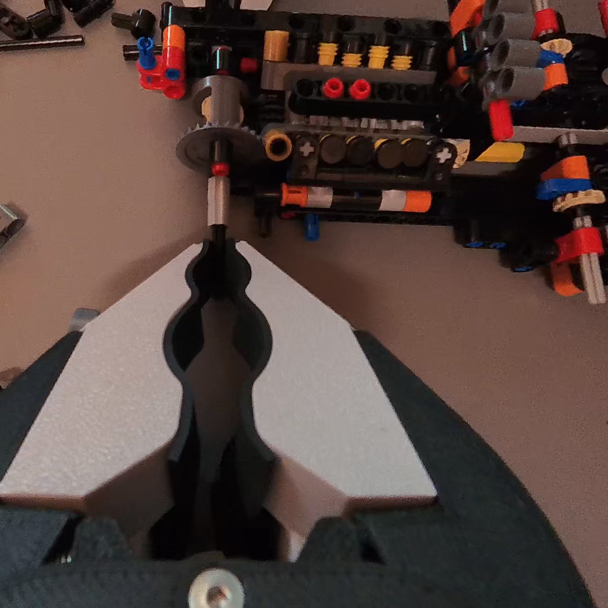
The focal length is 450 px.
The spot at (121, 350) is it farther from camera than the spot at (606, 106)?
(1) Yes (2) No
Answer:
2
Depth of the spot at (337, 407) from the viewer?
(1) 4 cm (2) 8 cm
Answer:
2
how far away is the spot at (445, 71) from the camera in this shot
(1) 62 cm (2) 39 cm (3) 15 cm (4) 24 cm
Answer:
3
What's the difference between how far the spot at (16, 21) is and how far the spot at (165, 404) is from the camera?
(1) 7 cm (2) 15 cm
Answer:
1
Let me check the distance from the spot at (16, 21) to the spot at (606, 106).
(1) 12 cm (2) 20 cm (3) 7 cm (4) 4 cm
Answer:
2
